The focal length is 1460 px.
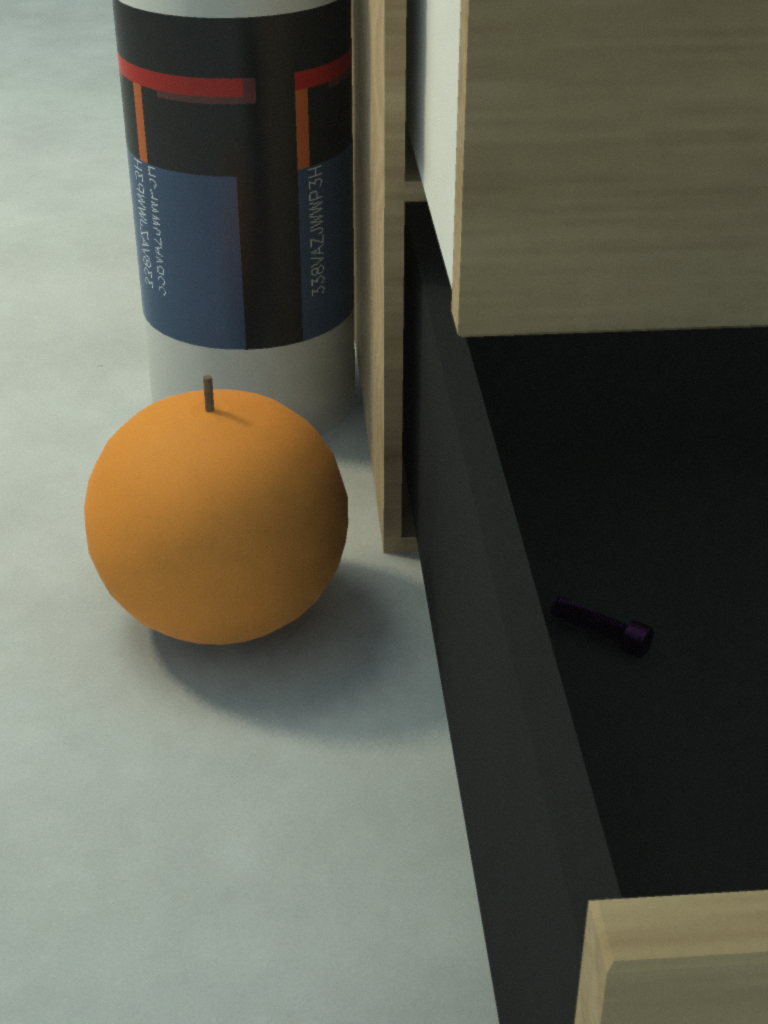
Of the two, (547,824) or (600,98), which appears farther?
(600,98)

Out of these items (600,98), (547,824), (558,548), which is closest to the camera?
(547,824)

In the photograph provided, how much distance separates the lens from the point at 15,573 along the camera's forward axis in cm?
45.3

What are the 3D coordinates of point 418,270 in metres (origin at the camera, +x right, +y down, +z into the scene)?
(0.010, -0.069, 0.417)

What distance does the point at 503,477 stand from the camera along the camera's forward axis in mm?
322

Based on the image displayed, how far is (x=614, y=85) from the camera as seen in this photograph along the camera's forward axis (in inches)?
11.27

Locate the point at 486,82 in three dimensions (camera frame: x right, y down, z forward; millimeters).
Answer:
(20, -84, 284)

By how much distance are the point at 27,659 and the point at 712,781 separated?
0.636ft

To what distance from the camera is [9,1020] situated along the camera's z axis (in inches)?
12.40

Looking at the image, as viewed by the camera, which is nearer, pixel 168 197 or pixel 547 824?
pixel 547 824

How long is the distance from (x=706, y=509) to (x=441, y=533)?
12.3 centimetres

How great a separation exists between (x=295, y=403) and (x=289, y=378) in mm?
11

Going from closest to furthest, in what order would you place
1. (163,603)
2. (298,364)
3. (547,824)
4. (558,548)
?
(547,824)
(163,603)
(558,548)
(298,364)

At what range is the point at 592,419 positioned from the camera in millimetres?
498

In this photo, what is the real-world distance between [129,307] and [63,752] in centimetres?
27.4

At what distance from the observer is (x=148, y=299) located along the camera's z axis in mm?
504

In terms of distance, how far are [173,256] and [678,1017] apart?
1.131 feet

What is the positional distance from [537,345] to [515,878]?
0.792 ft

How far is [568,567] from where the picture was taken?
44.2 cm

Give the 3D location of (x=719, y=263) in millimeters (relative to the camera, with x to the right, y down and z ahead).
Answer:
(71, -53, 309)

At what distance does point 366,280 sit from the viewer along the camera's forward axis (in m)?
0.493

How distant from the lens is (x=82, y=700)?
15.86 inches

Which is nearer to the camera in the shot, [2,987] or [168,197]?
[2,987]
